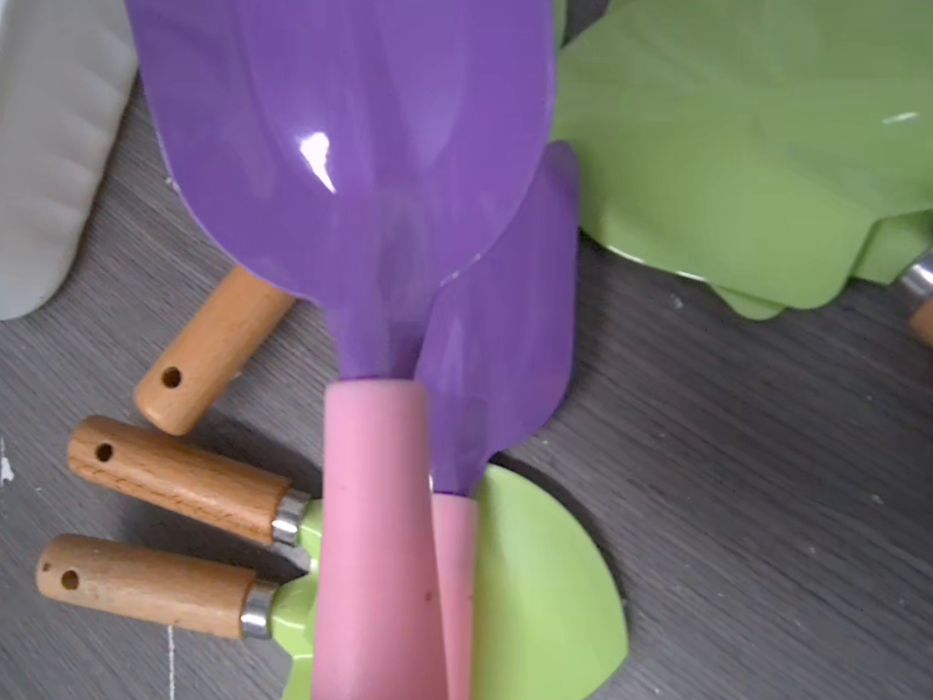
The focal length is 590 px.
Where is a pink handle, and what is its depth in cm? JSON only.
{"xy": [380, 658], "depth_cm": 8.4}
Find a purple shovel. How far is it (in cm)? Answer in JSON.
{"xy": [345, 17], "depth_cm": 9.1}
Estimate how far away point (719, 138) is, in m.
0.151
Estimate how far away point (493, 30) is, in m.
0.086
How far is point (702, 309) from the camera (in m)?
0.166
